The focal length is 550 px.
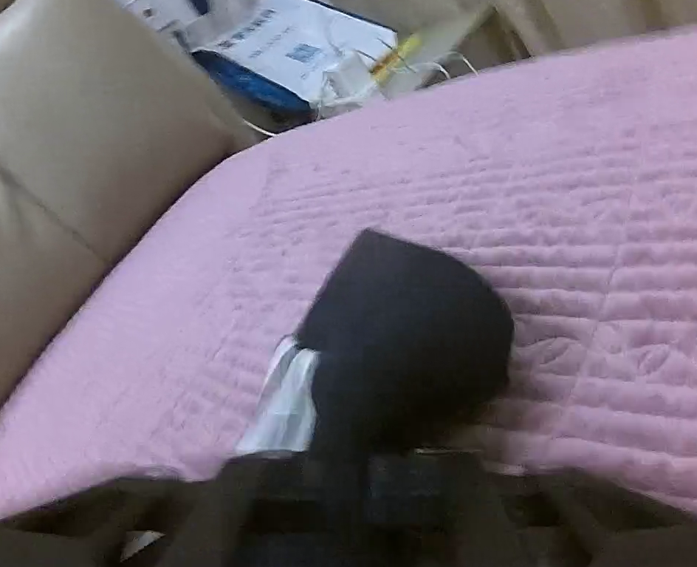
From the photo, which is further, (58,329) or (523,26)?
(523,26)

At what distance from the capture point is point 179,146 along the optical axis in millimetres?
667

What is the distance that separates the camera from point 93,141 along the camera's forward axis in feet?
1.988

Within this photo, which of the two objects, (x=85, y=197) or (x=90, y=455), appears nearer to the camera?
(x=90, y=455)

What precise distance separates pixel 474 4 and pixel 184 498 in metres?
0.955

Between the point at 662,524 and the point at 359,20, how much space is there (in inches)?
41.27

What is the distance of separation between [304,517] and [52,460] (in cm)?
30.9

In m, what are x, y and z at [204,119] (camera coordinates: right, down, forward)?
(-0.192, -0.219, 0.695)

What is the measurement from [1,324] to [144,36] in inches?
16.53

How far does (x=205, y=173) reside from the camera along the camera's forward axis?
685 mm

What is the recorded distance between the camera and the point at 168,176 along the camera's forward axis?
0.656m

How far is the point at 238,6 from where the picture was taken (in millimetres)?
972

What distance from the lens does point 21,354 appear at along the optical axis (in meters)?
0.520

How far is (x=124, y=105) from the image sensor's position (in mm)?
628

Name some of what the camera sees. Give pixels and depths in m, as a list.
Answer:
- white-and-blue bag (277, 50): 0.935 m

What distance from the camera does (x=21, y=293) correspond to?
0.535 metres

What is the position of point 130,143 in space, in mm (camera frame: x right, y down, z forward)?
(-271, -174, 630)

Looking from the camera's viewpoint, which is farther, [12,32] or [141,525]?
[12,32]
